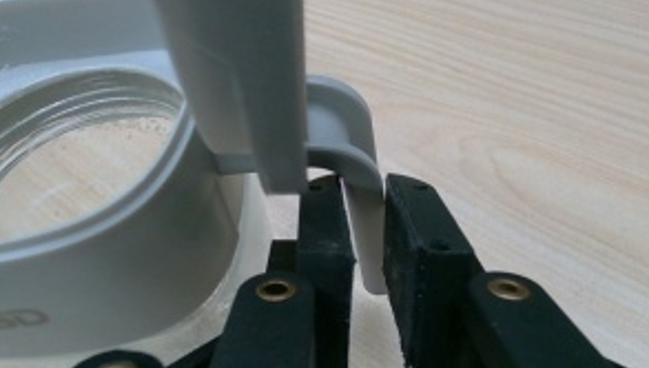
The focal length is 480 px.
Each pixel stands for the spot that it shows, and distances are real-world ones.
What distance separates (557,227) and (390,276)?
11.4 centimetres

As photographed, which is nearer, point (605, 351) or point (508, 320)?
point (508, 320)

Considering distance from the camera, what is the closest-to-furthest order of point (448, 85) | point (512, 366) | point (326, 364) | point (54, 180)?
point (512, 366)
point (326, 364)
point (54, 180)
point (448, 85)

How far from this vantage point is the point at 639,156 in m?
0.202

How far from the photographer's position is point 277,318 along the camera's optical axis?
0.214 ft

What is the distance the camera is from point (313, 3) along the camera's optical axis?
0.292 meters

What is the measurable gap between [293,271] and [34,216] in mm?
172

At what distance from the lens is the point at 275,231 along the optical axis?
7.53 inches

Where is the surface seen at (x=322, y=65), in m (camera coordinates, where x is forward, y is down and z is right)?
(0.254, -0.063, -0.001)

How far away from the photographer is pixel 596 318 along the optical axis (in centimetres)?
16.1

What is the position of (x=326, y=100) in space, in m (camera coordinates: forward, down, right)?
(0.100, -0.017, 0.000)

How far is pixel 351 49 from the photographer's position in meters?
0.261

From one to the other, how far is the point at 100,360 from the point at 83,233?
0.028 metres

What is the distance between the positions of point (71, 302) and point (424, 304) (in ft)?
0.212

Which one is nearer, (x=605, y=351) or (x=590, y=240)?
(x=605, y=351)

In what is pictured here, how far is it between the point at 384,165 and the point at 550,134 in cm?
7.6

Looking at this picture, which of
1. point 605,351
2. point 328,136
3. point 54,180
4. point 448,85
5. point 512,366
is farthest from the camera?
point 448,85

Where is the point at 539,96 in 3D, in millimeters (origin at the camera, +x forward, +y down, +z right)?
(228, -41, 102)

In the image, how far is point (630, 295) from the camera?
0.539 feet

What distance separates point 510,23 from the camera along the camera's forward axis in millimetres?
266

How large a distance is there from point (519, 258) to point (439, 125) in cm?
7.3

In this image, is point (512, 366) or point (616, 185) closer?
point (512, 366)

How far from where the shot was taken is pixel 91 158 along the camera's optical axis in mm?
224
